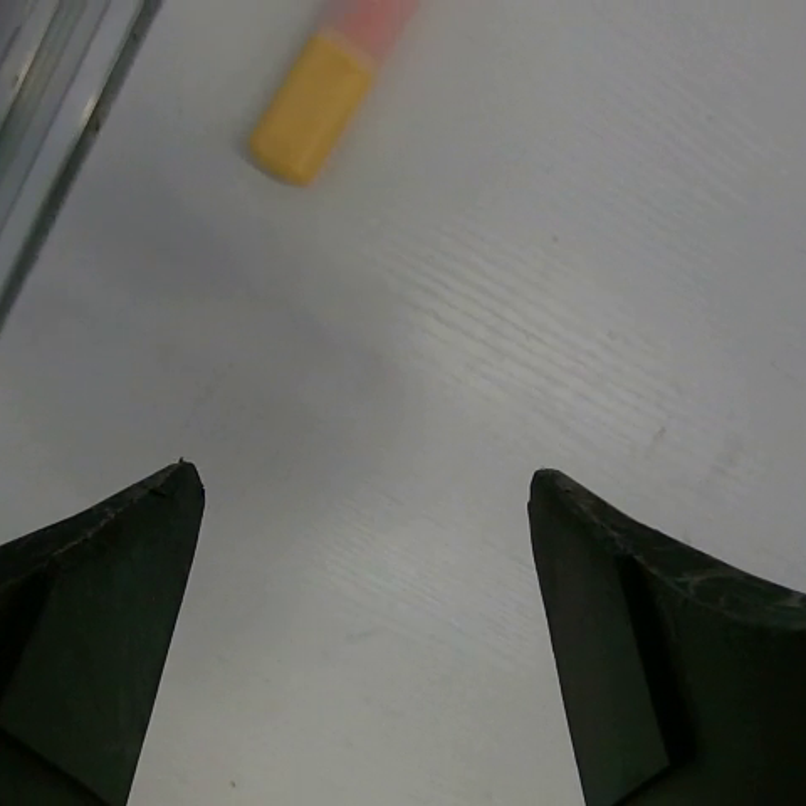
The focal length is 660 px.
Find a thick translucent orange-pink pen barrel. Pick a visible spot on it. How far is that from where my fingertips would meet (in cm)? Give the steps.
Where the fingertips would meet: pixel (361, 483), depth ≈ 14.9 cm
Thick translucent orange-pink pen barrel: pixel (306, 118), depth ≈ 20.2 cm
Ahead = object depth − fingertip depth = 20.2 − 14.9 = 5.3 cm
Right of the fingertips ≈ -1.9 cm
Down from the fingertips ≈ -10.6 cm
Distance = √(ahead² + right² + down²) = √(5.3² + (-1.9)² + (-10.6)²) = 12.0 cm
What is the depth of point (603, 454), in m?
0.249
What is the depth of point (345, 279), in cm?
22.8
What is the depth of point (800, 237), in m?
0.236
